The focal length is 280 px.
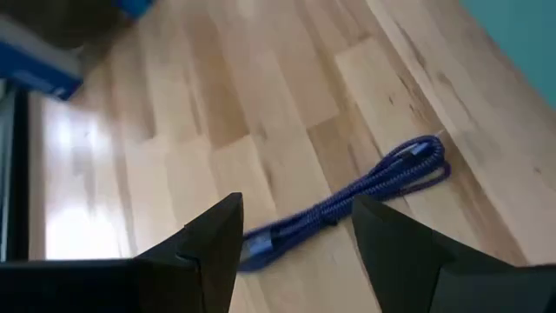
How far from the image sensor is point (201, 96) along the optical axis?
258 mm

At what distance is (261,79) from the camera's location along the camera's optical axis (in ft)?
0.79

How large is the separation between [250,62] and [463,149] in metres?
0.18

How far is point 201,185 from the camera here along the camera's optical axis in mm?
236

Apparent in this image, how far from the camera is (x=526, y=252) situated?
0.504 ft

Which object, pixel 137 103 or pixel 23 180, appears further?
pixel 23 180

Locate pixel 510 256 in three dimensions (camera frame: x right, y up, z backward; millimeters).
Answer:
(129, -55, -156)

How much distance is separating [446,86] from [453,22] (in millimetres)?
49

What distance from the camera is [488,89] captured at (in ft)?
0.58

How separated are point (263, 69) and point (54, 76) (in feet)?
0.79

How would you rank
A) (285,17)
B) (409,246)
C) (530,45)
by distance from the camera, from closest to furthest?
(409,246) < (530,45) < (285,17)

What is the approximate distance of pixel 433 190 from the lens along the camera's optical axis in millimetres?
176

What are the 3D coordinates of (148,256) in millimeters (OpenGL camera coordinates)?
(-29, -21, -61)

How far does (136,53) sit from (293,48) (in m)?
0.18

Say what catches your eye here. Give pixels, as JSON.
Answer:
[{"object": "cable", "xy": [348, 204]}]

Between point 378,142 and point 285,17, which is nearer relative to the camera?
point 378,142

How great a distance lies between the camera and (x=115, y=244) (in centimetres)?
25.2

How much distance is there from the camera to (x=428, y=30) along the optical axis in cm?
20.0
